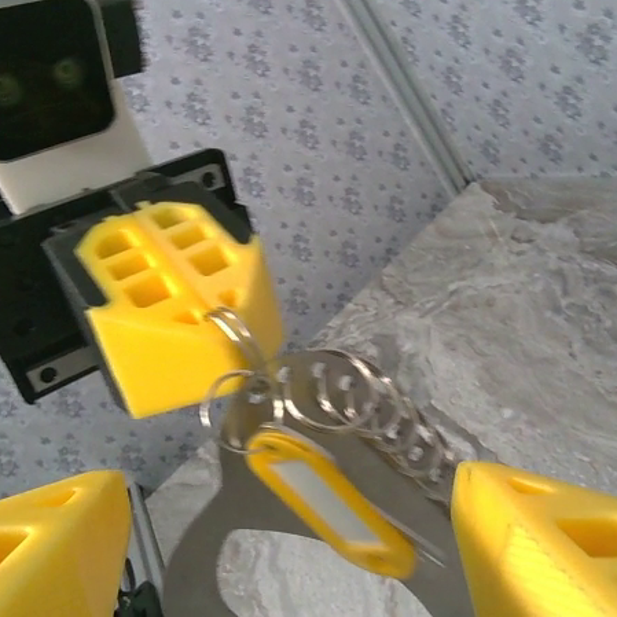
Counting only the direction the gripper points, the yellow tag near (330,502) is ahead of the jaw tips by 2.3 cm.
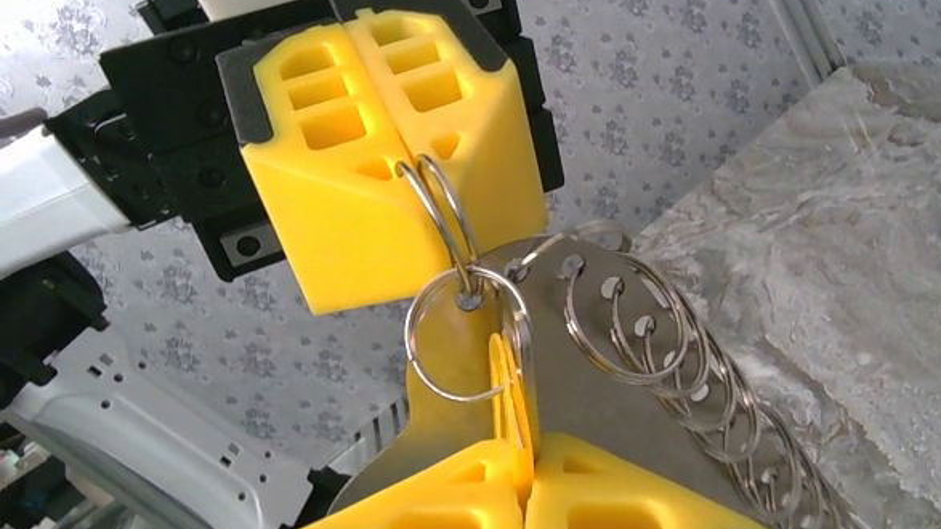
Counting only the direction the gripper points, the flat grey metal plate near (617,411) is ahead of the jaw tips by 1.2 cm.
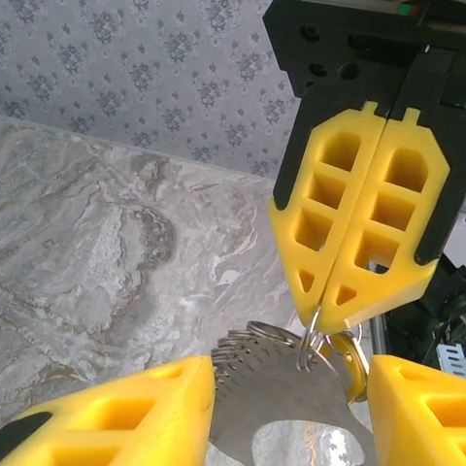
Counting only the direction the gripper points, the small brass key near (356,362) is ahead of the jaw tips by 2.1 cm.
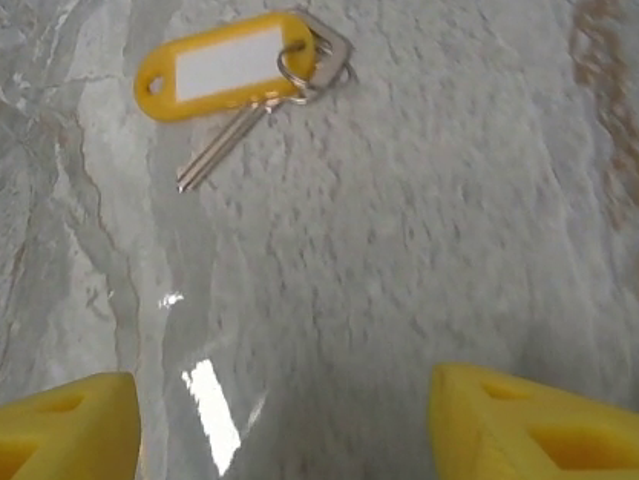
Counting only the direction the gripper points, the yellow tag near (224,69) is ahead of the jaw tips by 7.5 cm.
